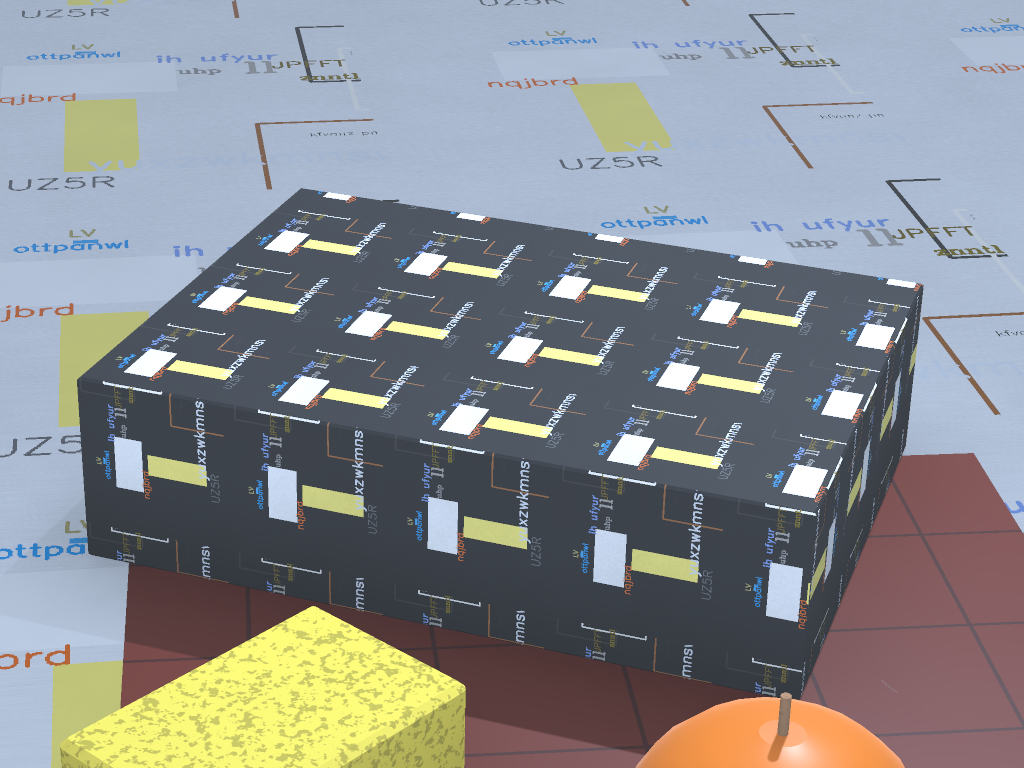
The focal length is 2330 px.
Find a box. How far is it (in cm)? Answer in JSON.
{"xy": [512, 434], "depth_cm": 66.9}
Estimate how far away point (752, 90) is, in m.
1.128
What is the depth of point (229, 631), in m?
0.686
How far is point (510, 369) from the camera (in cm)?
70.7
